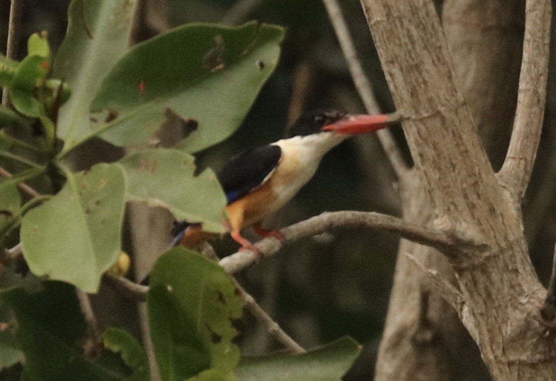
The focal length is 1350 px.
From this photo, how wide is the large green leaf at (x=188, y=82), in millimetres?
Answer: 82mm, roughly.
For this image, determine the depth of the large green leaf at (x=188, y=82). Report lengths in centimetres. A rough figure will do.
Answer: Somewhere near 93cm.
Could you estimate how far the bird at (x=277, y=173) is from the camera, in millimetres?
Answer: Maybe 1277mm.
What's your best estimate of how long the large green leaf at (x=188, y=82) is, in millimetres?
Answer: 138mm end to end.
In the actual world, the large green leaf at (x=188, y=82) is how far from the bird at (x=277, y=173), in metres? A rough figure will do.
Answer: They're about 0.36m apart.
